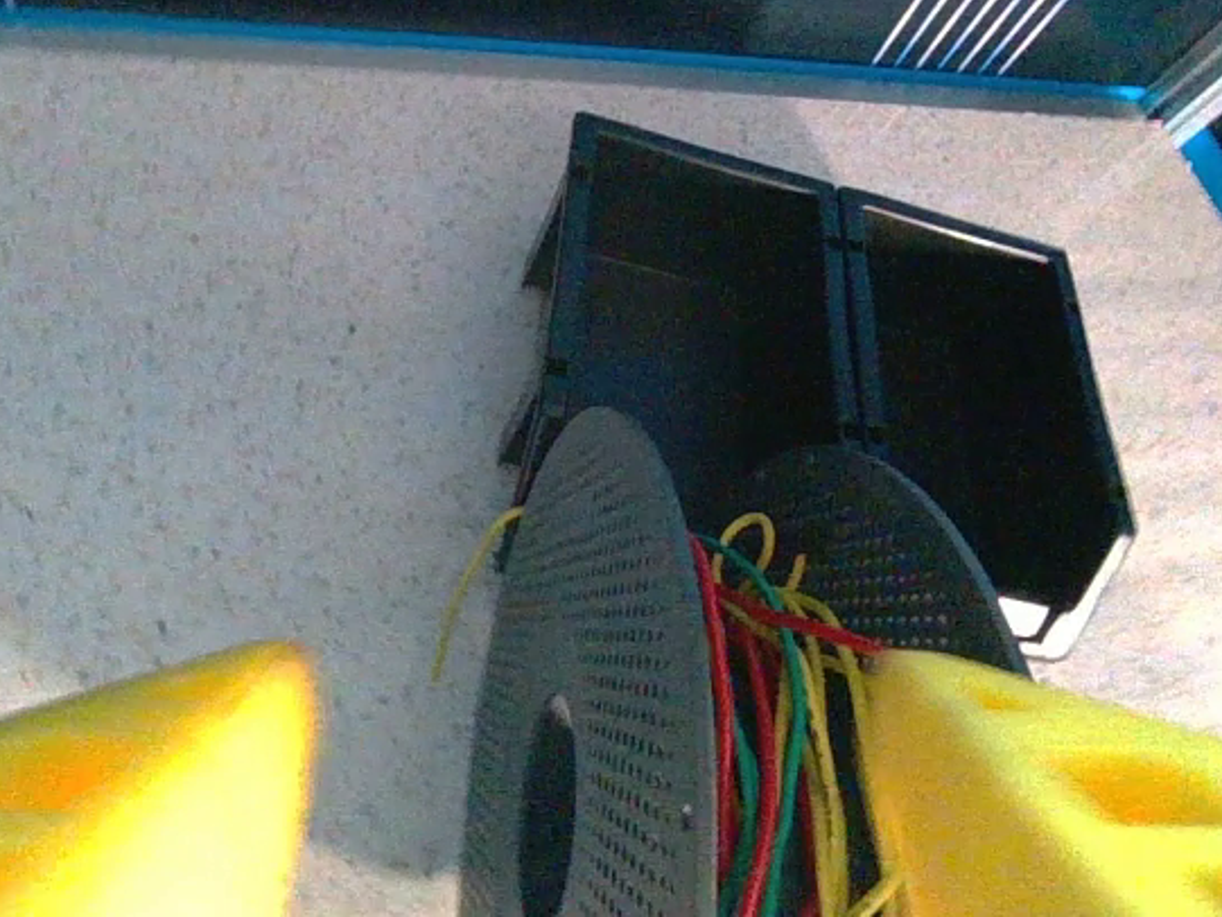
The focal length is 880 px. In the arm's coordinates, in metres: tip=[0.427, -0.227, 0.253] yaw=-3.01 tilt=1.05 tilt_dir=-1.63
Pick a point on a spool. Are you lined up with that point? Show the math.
Spool: pixel (599, 717)
Spot straight below the gripper: (366, 838)
Offset right in the image ≈ 0.032 m
Offset up in the image ≈ 0.016 m
Image right, in the arm's axes = (cos(yaw), sin(yaw)) = (cos(-3.01), sin(-3.01)) = (-0.991, -0.131)
Image up, in the arm's axes = (-sin(yaw), cos(yaw)) = (0.131, -0.991)
Move = offset right × image right + offset up × image up = 0.032 × (-0.991, -0.131) + 0.016 × (0.131, -0.991) = (-0.030, -0.020) m
New position = tip + move = (0.427, -0.227) + (-0.030, -0.020) = (0.397, -0.247) m
Length of the move = √((-0.030)² + (-0.020)²) = 0.036 m
Lined up (within 0.02 m)? 0.036 ≥ 0.02, so no
